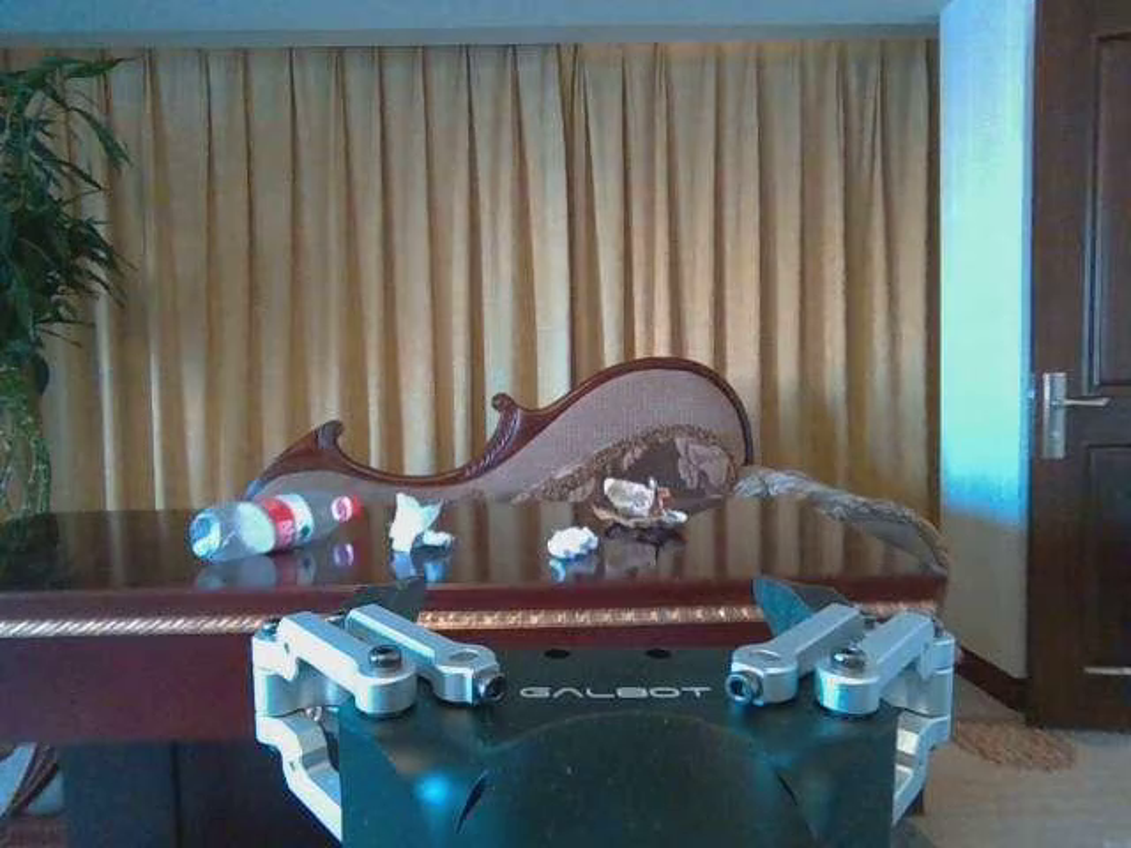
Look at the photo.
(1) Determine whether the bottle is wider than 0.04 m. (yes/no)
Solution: yes
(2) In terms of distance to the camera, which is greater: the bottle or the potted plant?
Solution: potted plant
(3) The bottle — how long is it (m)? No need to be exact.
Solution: 0.2
